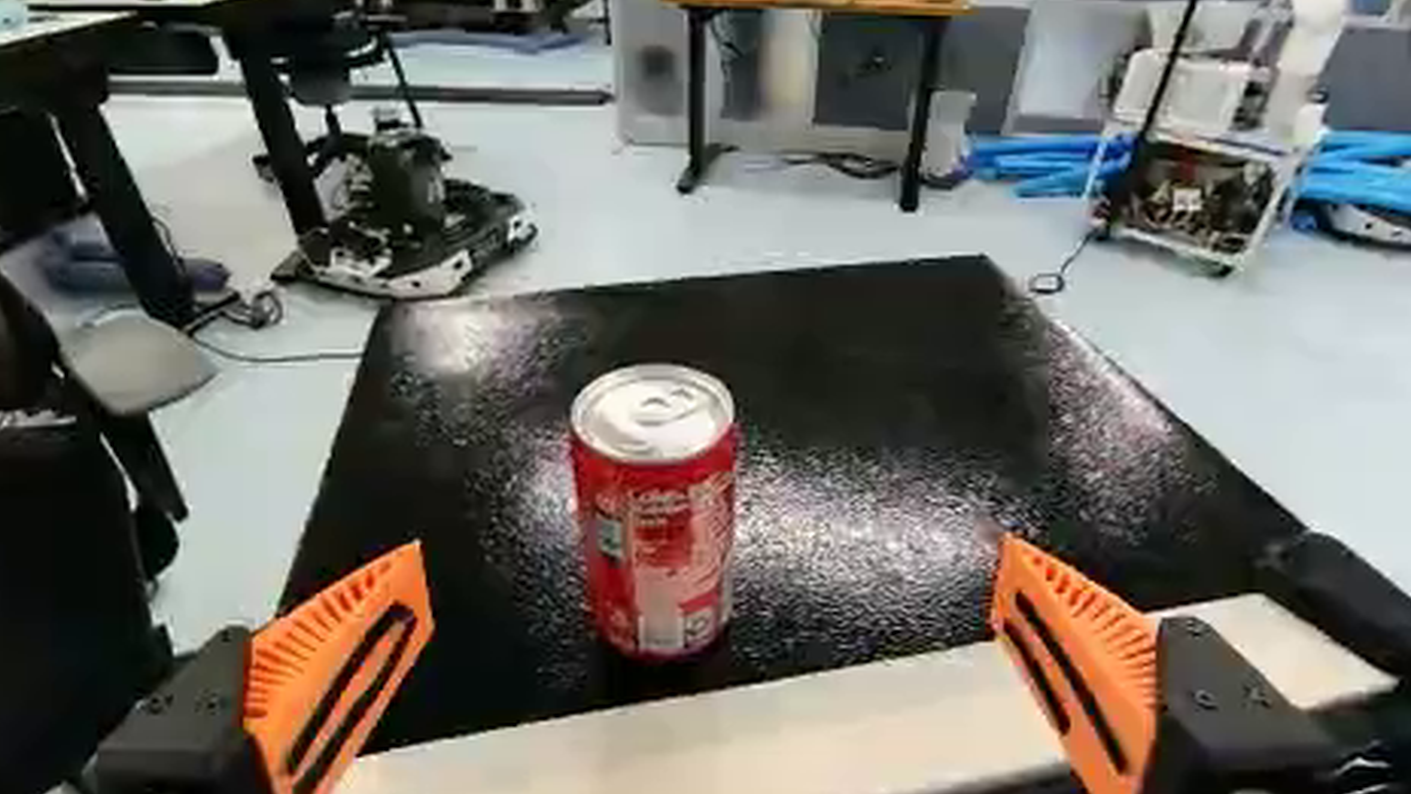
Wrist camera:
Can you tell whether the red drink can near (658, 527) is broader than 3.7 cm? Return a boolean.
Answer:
true
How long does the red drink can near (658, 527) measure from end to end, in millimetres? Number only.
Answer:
112
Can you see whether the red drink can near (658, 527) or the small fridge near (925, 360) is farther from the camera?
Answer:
small fridge
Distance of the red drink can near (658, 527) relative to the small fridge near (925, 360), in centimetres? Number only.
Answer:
27.9
